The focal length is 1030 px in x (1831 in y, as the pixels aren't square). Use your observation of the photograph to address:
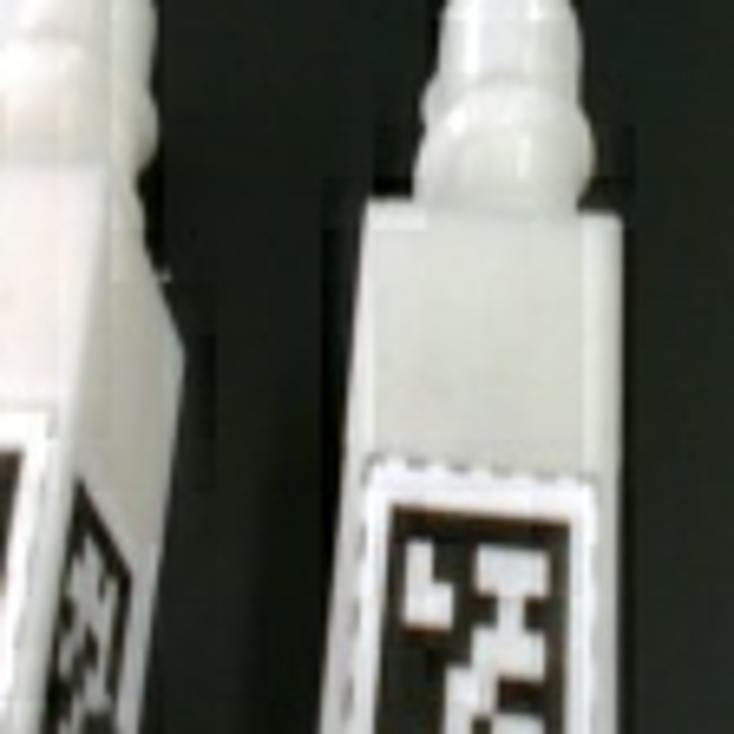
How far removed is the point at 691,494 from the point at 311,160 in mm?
65

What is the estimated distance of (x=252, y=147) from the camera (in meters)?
0.17

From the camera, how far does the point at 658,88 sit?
159 millimetres

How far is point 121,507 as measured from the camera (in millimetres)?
134

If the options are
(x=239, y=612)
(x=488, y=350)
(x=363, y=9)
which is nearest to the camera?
(x=488, y=350)

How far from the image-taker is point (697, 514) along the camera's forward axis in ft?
0.46

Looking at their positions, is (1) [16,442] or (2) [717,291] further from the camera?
(2) [717,291]

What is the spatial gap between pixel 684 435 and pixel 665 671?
20 mm

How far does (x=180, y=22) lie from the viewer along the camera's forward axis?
0.570 ft

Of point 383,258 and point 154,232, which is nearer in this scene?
point 383,258

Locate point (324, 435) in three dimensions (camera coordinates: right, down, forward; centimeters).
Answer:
(-0.6, 0.6, 15.0)

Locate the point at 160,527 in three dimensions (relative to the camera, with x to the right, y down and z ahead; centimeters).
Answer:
(-2.8, 1.2, 14.8)

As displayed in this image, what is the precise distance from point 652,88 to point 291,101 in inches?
2.26

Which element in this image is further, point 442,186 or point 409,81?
point 409,81

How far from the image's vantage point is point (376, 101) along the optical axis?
0.17m

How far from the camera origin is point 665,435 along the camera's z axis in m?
0.14

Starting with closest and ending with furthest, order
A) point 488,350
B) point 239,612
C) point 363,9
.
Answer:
point 488,350 → point 239,612 → point 363,9

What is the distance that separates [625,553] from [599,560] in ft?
0.12

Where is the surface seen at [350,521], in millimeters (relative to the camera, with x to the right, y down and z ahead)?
(-2, 9, 112)

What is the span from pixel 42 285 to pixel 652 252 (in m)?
0.08

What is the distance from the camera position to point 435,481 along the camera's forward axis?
111 millimetres

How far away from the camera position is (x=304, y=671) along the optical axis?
14.2 cm

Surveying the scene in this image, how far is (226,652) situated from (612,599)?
59 millimetres
